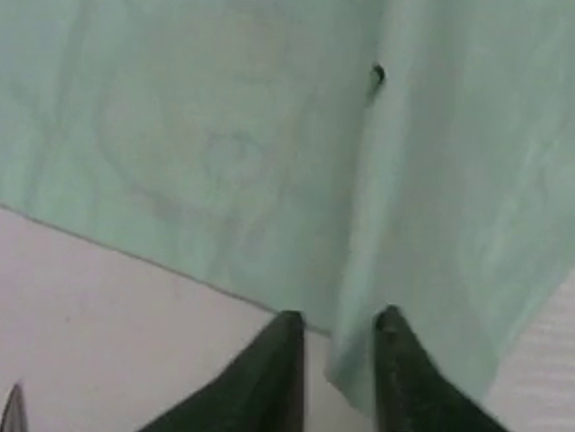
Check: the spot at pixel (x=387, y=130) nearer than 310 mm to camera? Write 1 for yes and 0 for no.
1
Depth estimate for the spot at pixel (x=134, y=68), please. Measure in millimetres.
258 mm
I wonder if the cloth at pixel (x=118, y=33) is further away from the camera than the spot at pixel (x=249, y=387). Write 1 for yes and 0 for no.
1
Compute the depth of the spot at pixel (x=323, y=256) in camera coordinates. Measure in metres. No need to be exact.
0.24 m
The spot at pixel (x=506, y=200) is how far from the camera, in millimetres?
220 mm
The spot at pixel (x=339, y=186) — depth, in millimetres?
237 mm
